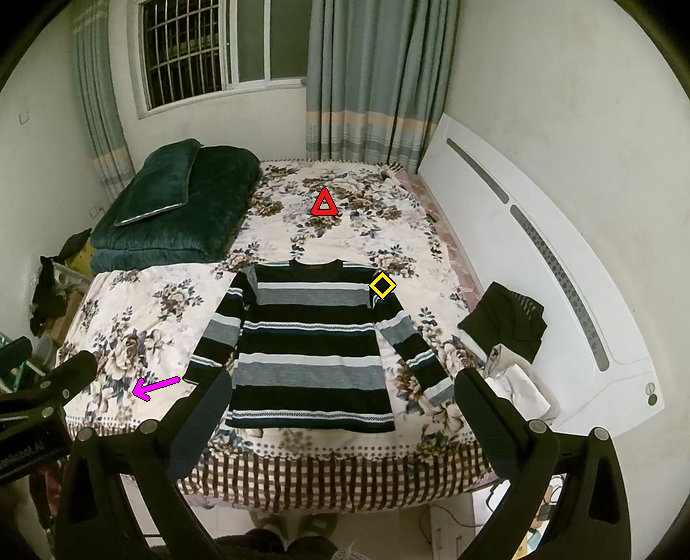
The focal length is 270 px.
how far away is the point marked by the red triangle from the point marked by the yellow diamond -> 564 mm
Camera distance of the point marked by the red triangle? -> 1228 mm
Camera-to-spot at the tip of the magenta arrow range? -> 604 mm
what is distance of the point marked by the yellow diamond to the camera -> 926 mm
